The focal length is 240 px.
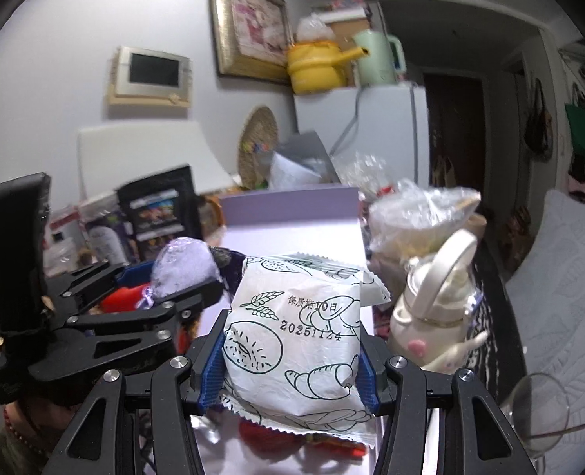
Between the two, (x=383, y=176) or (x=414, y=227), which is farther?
(x=383, y=176)

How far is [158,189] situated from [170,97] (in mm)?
314

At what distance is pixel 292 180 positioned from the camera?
466mm

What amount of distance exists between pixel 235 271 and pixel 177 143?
1.622 feet

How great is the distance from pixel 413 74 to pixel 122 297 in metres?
3.845

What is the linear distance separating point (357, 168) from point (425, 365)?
1.656 feet

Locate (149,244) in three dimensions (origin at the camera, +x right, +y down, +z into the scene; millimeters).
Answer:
(-230, 9, 339)

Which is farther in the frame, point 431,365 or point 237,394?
point 431,365

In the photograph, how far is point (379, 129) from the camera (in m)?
0.764

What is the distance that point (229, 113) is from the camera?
2.231ft

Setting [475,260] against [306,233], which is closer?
[306,233]

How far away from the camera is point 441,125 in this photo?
267.0cm

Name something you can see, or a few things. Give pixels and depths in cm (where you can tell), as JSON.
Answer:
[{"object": "white printed bread packet", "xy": [294, 331], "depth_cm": 8.5}, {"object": "glass", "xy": [537, 410]}, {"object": "white teapot", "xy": [439, 316], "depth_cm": 19.1}]

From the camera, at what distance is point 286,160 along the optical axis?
490 millimetres

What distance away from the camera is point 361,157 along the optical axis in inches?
23.96

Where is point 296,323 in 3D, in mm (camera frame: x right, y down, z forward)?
(2, 32, 87)

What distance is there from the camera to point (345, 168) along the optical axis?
61.5 cm

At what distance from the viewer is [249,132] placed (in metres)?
0.538
